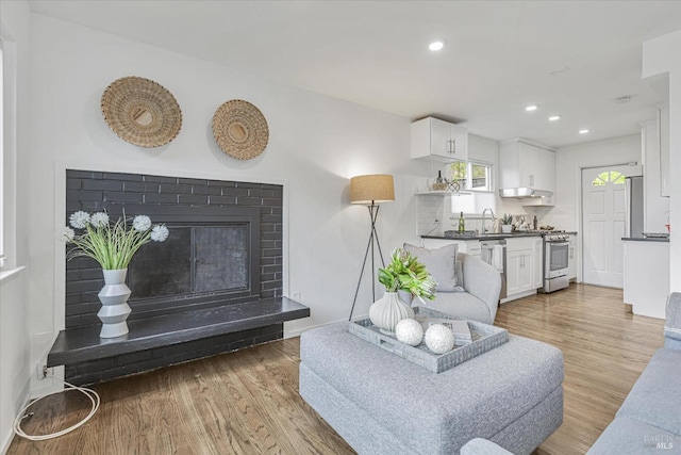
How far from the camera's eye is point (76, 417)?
1.97 metres

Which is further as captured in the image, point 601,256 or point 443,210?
point 601,256

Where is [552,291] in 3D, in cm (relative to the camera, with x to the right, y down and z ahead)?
(329, 99, 525)

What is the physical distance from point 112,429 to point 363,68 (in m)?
3.10

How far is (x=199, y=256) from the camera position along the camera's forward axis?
284cm

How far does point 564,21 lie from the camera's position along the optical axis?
2.30 meters

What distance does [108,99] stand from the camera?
2.38 meters

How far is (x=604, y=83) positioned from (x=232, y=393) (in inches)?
169

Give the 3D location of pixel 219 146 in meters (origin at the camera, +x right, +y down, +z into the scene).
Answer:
(-1.02, -0.68, 2.86)

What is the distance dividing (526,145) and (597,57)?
291 centimetres

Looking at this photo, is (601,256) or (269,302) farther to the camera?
(601,256)

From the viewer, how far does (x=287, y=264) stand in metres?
3.27

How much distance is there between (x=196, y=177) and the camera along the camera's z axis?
9.05 ft

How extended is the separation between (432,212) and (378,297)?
1.44 meters

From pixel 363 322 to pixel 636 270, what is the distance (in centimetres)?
391

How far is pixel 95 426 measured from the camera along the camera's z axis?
1878mm

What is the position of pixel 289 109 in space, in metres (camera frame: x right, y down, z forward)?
(-0.50, -1.16, 3.32)

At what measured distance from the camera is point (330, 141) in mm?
3596

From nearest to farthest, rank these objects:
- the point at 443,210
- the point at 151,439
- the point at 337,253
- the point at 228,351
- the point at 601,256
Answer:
the point at 151,439 < the point at 228,351 < the point at 337,253 < the point at 443,210 < the point at 601,256

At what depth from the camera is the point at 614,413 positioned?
1937 millimetres

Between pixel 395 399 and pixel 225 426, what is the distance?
1126mm

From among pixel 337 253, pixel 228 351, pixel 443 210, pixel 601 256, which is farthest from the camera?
pixel 601 256
